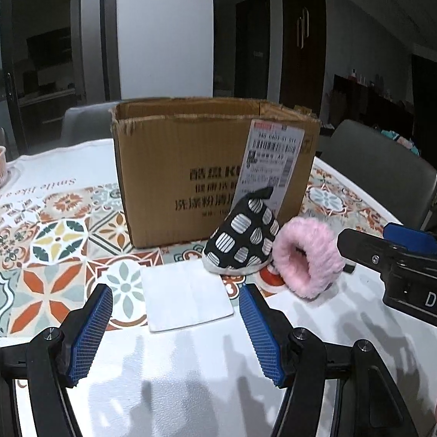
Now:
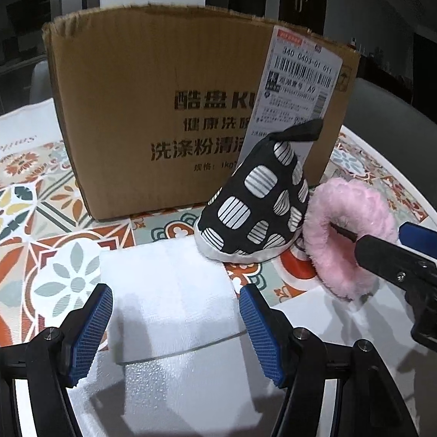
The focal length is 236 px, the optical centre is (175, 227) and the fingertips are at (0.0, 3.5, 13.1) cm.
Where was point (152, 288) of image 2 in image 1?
[174, 290]
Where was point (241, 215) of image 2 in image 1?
[229, 244]
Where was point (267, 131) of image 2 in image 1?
[249, 189]
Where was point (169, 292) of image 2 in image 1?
[185, 292]
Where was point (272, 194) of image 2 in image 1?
[248, 231]
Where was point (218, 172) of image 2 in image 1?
[217, 217]
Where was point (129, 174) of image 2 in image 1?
[161, 219]
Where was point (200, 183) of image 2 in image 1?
[206, 224]
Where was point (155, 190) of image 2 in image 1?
[176, 229]
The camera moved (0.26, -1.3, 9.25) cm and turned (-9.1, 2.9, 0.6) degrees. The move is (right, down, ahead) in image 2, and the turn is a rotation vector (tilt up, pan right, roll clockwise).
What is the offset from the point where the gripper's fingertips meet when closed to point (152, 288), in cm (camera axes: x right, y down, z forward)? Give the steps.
In image 1: (174, 290)
Lens distortion: small
Corrected for the turn = (174, 290) rotated by (9.1, -2.9, -0.6) degrees = (163, 251)
Shift in y = 251 - 288 = -37 px
Pixels from centre = 251 - 227 = 24 px
Depth = (focal length · move down - pixels from centre · move ahead) / shift = (236 · (-1.3) - 24 · 9.25) / (-37) = (-306.8 - 222) / (-37) = -528.8 / (-37) = 14.3 cm
Right of the camera ≈ -1.5 cm
Down from the camera ≈ 3.9 cm
From the fingertips = (right, down, depth) - fingertips = (-1.5, 3.9, 14.3) - (0.0, 3.5, 13.1) = (-1.5, 0.4, 1.2) cm
Would closing now pinch that exact spot? maybe
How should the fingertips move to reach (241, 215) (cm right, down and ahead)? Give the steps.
In image 1: (229, 244)
Lens distortion: small
Corrected for the turn = (229, 244) rotated by (9.1, -2.9, -0.6) degrees = (217, 206)
Shift in x = 217 - 241 = -24 px
Pixels from centre = 217 - 175 = 42 px
Depth = (focal length · move right - pixels from centre · move ahead) / shift = (236 · 0.26 - 42 · 9.25) / (-24) = (61.36 - 388.5) / (-24) = -327.14 / (-24) = 13.6 cm
Right of the camera = (x - centre x) · depth / focal length = (241 - 175) · 13.6 / 236 = 3.8 cm
Down from the camera = (y - centre y) · depth / focal length = (215 - 227) · 13.6 / 236 = -0.7 cm
From the fingertips = (right, down, depth) - fingertips = (3.8, -0.7, 13.6) - (0.0, 3.5, 13.1) = (3.8, -4.2, 0.5) cm
Would closing now pinch that exact spot? no
